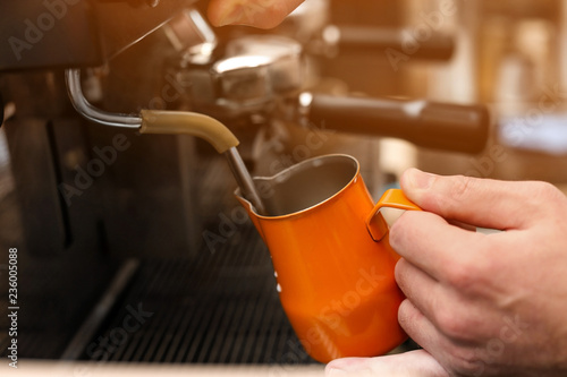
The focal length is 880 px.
Need the black portafilter handle at (405, 121)'s length. (in m) -> close to 0.125 m
Can I get the width of the orange milk pitcher at (331, 257)? (in m) -> My estimate is 0.087 m.
From where this photo was taken, how far away is the orange milk pitcher at (331, 257)? (in m) -> It's 0.487 m away.
